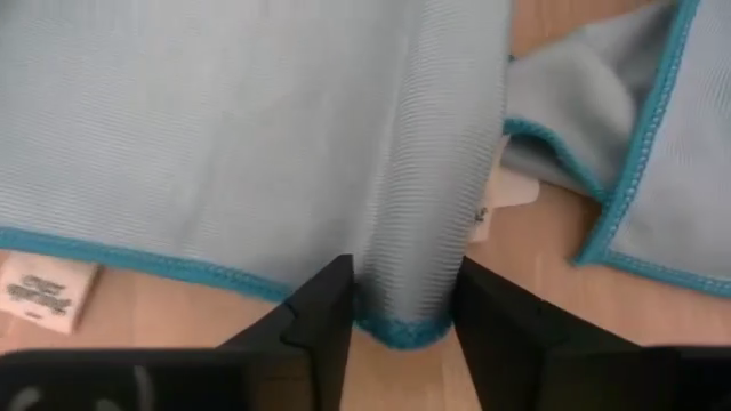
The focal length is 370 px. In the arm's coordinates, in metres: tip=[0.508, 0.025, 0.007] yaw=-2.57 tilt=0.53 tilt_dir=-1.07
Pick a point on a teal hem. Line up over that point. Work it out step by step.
Teal hem: pixel (402, 335)
Going straight down, the gripper lands at: (402, 273)
Error right in the image ≈ -0.002 m
Error up in the image ≈ -0.016 m
Image right, in the arm's axes = (cos(yaw), sin(yaw)) = (cos(-2.57), sin(-2.57)) = (-0.841, -0.541)
Image up, in the arm's axes = (-sin(yaw), cos(yaw)) = (0.541, -0.841)
Move = error right * image right + error up * image up = -0.002 * (-0.841, -0.541) + (-0.016) * (0.541, -0.841) = (-0.007, 0.015) m
New position = tip + move = (0.508, 0.025) + (-0.007, 0.015) = (0.501, 0.040) m
Distance to move = sqrt((-0.007)^2 + 0.015^2) = 0.017 m
Lined up before moving (within 0.02 m)? 0.017 < 0.02, so yes
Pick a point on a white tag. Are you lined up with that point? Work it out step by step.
White tag: pixel (43, 281)
Going straight down, the gripper lands at: (402, 273)
Error right in the image ≈ -0.112 m
Error up in the image ≈ -0.003 m
Image right, in the arm's axes = (cos(yaw), sin(yaw)) = (cos(-2.57), sin(-2.57)) = (-0.841, -0.541)
Image up, in the arm's axes = (-sin(yaw), cos(yaw)) = (0.541, -0.841)
Move = error right * image right + error up * image up = -0.112 * (-0.841, -0.541) + (-0.003) * (0.541, -0.841) = (0.093, 0.063) m
New position = tip + move = (0.508, 0.025) + (0.093, 0.063) = (0.601, 0.088) m
Distance to move = sqrt(0.093^2 + 0.063^2) = 0.112 m
Lined up (within 0.02 m)? 0.112 >= 0.02, so no
